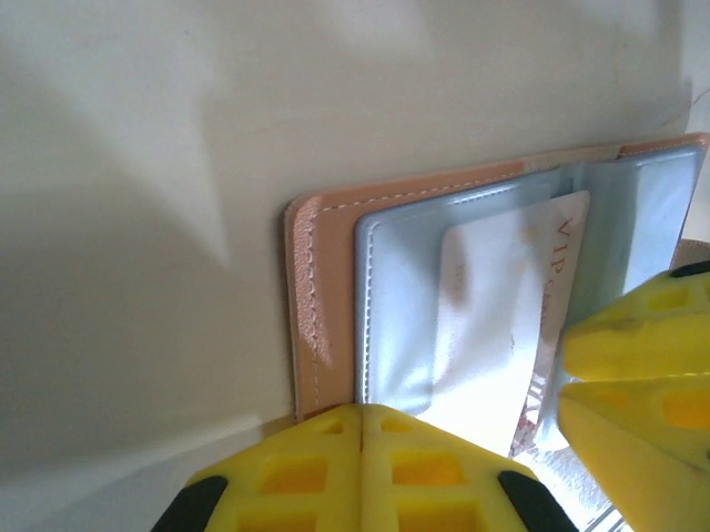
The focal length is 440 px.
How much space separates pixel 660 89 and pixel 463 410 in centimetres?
11.2

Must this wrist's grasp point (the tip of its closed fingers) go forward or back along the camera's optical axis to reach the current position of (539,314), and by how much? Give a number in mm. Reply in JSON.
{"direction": "forward", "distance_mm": 27}

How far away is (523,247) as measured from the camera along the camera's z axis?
0.347 ft

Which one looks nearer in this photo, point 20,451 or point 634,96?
point 20,451

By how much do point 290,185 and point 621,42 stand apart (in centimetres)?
9.9

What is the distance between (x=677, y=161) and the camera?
128 millimetres

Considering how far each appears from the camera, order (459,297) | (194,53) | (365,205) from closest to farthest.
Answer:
(194,53), (365,205), (459,297)

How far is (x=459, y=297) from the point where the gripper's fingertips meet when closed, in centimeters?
3.6

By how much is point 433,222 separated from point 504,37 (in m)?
0.041

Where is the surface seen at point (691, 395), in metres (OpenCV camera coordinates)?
(0.070, 0.027, 0.089)

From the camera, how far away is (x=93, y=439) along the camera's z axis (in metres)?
0.067

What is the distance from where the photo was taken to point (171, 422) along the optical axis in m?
0.073

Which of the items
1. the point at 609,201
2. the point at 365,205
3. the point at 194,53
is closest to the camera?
the point at 194,53

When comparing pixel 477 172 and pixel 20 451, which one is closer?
pixel 20 451

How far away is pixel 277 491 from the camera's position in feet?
0.224

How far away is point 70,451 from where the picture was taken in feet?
0.215

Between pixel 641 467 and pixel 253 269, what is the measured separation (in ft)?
0.277

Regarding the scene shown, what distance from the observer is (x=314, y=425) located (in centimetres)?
8.0

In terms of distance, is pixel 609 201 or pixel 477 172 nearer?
pixel 477 172

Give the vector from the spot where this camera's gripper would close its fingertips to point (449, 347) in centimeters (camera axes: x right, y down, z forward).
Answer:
(2.0, -1.6, 0.8)

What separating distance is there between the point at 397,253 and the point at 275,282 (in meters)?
0.024

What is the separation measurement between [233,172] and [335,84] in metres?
0.022

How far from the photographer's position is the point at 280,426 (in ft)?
0.287

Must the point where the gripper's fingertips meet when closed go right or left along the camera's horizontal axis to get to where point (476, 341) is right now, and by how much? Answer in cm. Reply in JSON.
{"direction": "right", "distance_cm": 2.8}

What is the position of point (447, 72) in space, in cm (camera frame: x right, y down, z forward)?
(1.8, -3.7, 8.3)

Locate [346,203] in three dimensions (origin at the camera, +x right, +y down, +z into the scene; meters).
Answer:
(-0.002, -0.011, 0.076)

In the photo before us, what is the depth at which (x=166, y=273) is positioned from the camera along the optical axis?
6.5 centimetres
